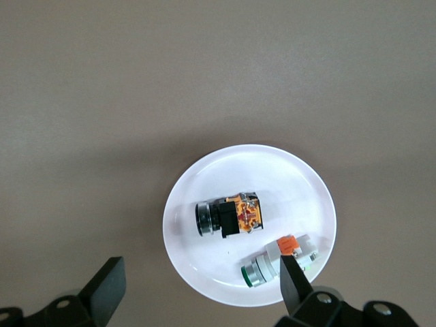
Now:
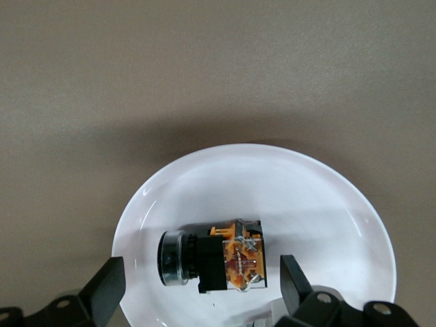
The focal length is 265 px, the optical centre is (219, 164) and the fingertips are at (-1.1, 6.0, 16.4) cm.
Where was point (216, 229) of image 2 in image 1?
[229, 198]
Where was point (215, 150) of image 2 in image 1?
[224, 150]
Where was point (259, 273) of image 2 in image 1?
[258, 221]
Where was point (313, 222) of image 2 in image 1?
[287, 189]
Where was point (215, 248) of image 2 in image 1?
[230, 208]
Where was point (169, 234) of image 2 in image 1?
[200, 204]
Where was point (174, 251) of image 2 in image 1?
[206, 213]
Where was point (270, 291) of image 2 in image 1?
[265, 232]
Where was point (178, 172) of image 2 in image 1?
[201, 167]
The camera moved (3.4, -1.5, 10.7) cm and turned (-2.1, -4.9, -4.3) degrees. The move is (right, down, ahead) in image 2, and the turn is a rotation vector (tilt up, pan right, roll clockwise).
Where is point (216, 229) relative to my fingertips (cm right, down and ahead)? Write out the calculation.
In image 1: (229, 198)
Lens distortion: small
Without the rotation = (229, 198) rotated by (2.1, 4.9, 4.3) degrees = (249, 190)
Disparity in y = 190 − 229 = -39 px
Pixels from centre = 190 − 164 = 26 px
Depth = (focal length × move down − pixels from centre × move ahead) ÷ disparity = (265 × (-1.5) − 26 × 10.7) ÷ (-39) = (-397.5 − 278.2) ÷ (-39) = -675.7 ÷ (-39) = 17.3 cm
Right of the camera = (x − centre x) × depth ÷ focal length = (216 − 219) × 17.3 ÷ 265 = -0.2 cm
Down from the camera = (y − centre y) × depth ÷ focal length = (229 − 164) × 17.3 ÷ 265 = 4.2 cm
From the fingertips = (right, down, depth) − fingertips = (-0.2, 4.2, 17.3) − (-1.1, 6.0, 16.4) = (0.9, -1.8, 0.9) cm
Between the fingers? maybe
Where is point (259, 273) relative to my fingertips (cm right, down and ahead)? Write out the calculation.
In image 1: (258, 221)
Lens distortion: small
Without the rotation = (258, 221) rotated by (2.1, 4.9, 4.3) degrees = (277, 215)
Disparity in y = 215 − 273 = -58 px
Pixels from centre = 215 − 164 = 51 px
Depth = (focal length × move down − pixels from centre × move ahead) ÷ disparity = (265 × (-1.5) − 51 × 10.7) ÷ (-58) = (-397.5 − 545.7) ÷ (-58) = -943.2 ÷ (-58) = 16.3 cm
Right of the camera = (x − centre x) × depth ÷ focal length = (259 − 219) × 16.3 ÷ 265 = 2.5 cm
Down from the camera = (y − centre y) × depth ÷ focal length = (273 − 164) × 16.3 ÷ 265 = 6.7 cm
From the fingertips = (right, down, depth) − fingertips = (2.5, 6.7, 16.3) − (-1.1, 6.0, 16.4) = (3.6, 0.7, -0.1) cm
Between the fingers? maybe
